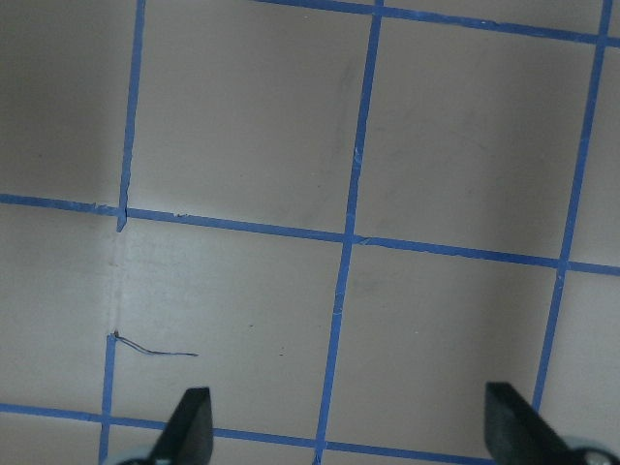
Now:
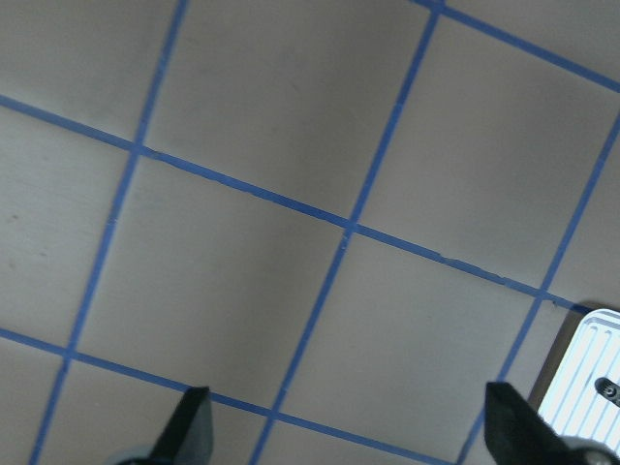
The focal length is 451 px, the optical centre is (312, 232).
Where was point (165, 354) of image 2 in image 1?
[407, 426]
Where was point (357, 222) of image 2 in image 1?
[569, 259]
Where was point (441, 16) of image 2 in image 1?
[607, 48]
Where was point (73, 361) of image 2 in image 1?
[324, 451]
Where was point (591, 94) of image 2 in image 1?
out of view
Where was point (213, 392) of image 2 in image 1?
[455, 455]
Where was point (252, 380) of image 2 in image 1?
hidden
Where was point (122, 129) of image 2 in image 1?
[332, 224]
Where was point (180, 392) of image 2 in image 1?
[428, 462]
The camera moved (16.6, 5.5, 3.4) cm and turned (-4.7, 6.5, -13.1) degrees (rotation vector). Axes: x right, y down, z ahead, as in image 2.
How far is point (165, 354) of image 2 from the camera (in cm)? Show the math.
Same point in image 1: (407, 426)
Lens distortion: small
Without the rotation = (407, 426) rotated by (4.7, -6.5, 13.1) degrees = (313, 392)
Parallax in x = 313 - 165 = 148 px
Pixels from centre = 313 - 312 = 1 px
Depth = (focal length · move right - pixels from centre · move ahead) / parallax = (451 · 16.6 - 1 · 3.4) / 148 = (7486.6 - 3.4) / 148 = 7483.2 / 148 = 50.6 cm
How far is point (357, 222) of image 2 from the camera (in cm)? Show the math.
Same point in image 1: (569, 259)
Lens distortion: small
Without the rotation = (569, 259) rotated by (4.7, -6.5, 13.1) degrees = (496, 270)
Parallax in x = 496 - 357 = 139 px
Pixels from centre = 496 - 312 = 184 px
Depth = (focal length · move right - pixels from centre · move ahead) / parallax = (451 · 16.6 - 184 · 3.4) / 139 = (7486.6 - 625.6) / 139 = 6861 / 139 = 49.4 cm
